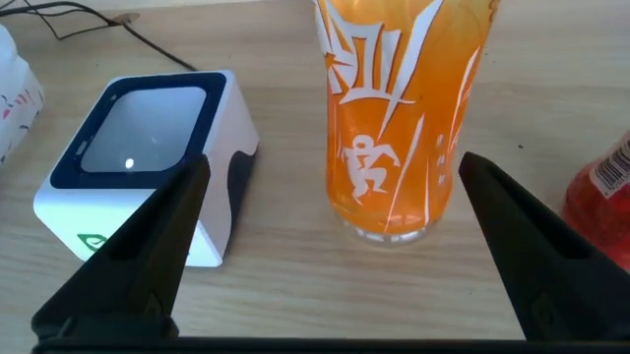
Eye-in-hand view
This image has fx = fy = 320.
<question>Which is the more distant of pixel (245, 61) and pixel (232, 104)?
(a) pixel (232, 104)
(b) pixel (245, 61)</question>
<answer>b</answer>
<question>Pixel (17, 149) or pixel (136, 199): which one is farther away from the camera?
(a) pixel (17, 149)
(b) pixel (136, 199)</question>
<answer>a</answer>
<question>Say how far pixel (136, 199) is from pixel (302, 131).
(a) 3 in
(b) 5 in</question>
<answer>b</answer>
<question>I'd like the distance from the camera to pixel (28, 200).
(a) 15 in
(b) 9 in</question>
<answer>b</answer>
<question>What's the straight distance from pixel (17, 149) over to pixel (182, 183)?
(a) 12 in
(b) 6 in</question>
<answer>a</answer>
